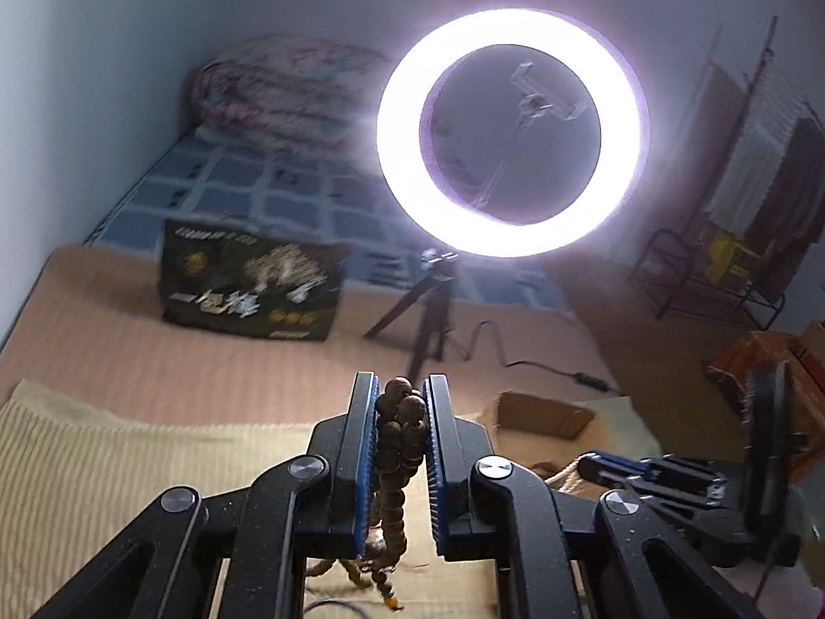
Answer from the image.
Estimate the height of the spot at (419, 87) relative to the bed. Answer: 0.358 meters
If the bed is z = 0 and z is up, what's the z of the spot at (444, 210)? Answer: 0.244 meters
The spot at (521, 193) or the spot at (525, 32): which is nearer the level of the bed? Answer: the spot at (521, 193)
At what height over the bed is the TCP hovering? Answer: 0.298 meters
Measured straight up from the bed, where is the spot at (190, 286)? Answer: 0.069 meters
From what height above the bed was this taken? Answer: 0.393 meters
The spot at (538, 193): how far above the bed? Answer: 0.297 meters
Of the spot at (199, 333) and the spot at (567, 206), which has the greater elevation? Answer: the spot at (567, 206)
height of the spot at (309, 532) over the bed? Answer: 0.321 meters
